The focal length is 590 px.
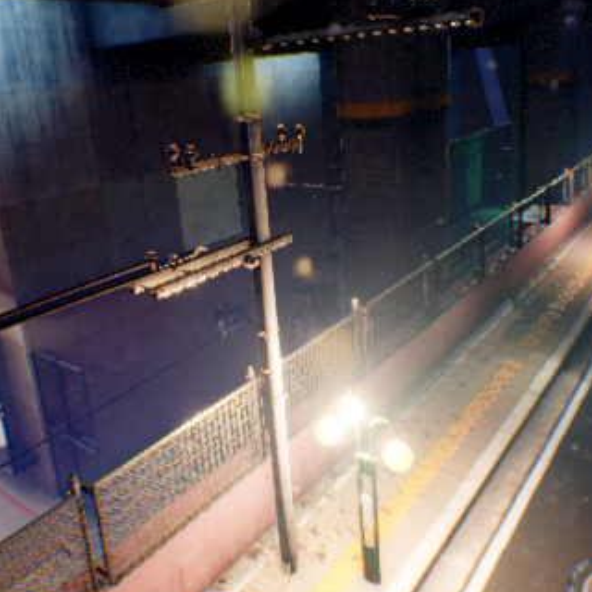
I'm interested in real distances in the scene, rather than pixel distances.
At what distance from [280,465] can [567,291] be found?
10919mm

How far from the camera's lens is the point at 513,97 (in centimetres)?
5101

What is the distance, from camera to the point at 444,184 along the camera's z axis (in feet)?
49.5

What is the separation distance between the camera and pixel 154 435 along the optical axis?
2149cm

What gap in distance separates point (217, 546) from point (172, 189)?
48.3 ft

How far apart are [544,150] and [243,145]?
21.3 m

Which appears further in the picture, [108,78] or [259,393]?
[108,78]

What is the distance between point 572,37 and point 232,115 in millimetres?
13871

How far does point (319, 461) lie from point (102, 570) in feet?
11.9

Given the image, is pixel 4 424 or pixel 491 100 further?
pixel 491 100

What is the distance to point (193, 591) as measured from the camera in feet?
23.8

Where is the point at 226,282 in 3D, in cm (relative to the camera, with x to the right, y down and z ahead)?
(-271, -66, 2312)

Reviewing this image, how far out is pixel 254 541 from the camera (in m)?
8.07

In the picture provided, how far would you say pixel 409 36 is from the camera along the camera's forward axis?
12.4 meters

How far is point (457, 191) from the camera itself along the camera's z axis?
45074 mm

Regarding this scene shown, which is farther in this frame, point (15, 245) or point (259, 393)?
point (15, 245)

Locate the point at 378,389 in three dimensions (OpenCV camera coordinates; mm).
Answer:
(1377, 1501, 10202)

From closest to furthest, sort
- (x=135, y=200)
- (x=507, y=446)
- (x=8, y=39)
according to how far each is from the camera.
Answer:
(x=507, y=446), (x=8, y=39), (x=135, y=200)

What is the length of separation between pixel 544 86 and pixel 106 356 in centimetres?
1928

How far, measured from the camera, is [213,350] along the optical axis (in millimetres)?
23212

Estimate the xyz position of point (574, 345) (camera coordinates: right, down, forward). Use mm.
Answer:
(5898, 960, 12803)

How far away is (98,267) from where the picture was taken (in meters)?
18.4

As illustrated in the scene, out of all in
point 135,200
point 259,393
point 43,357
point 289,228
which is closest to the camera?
point 259,393
